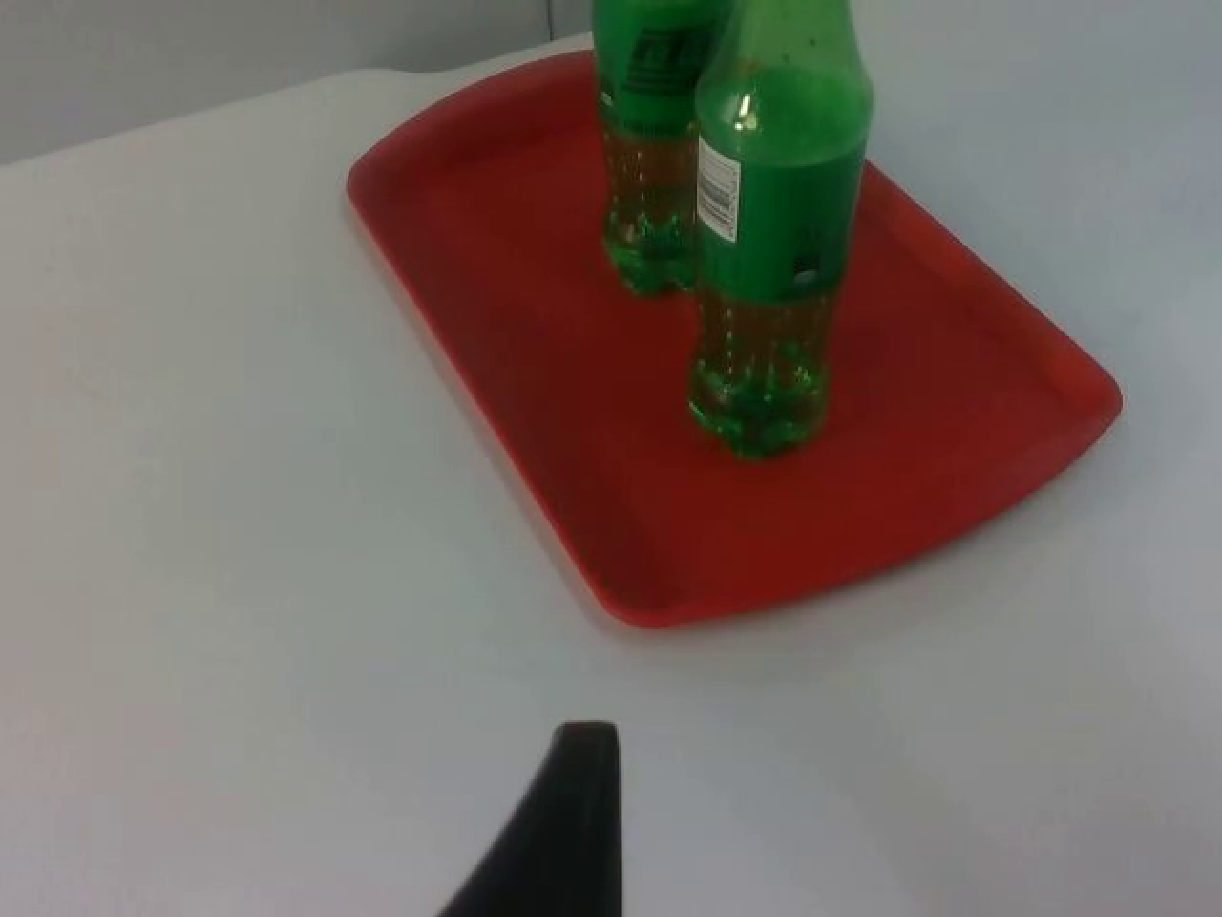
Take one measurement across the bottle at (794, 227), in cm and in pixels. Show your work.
True size ≈ 5.5 cm
Opposite edges: (700, 225), (850, 229)
Apparent size = sqrt((850 - 700)^2 + (229 - 225)^2) = 150 px
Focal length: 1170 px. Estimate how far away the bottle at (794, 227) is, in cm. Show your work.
Distance = focal length * true size / apparent size = 1170 * 5.5 / 150 = 42.9 cm
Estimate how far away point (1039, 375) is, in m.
0.543
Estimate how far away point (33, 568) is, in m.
0.488
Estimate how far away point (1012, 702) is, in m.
0.437
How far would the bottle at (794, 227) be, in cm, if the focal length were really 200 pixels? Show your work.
Distance = focal length * true size / apparent size = 200 * 5.5 / 150 = 7.3 cm
